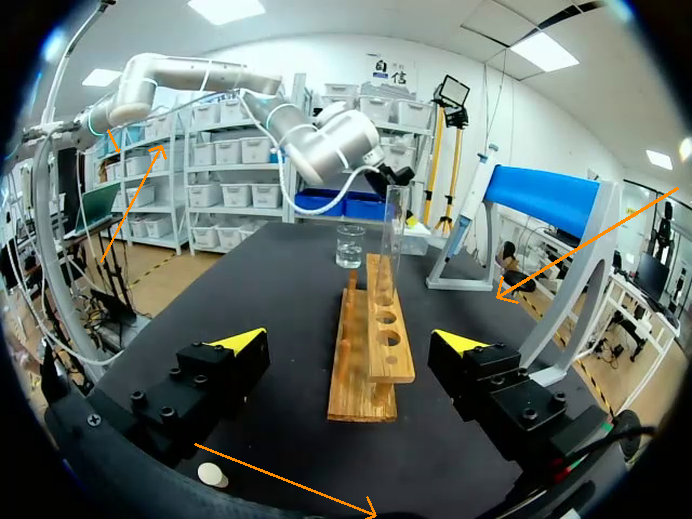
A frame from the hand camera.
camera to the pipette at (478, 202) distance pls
roughly 34 cm
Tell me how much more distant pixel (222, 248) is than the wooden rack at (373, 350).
roughly 190 cm
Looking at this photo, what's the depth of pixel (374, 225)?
roughly 228 cm
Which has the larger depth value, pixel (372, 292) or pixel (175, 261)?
pixel (175, 261)
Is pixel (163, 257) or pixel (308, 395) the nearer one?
pixel (308, 395)
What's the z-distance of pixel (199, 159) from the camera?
roughly 179 cm
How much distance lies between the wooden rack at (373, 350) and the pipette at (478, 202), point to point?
roughly 31 cm
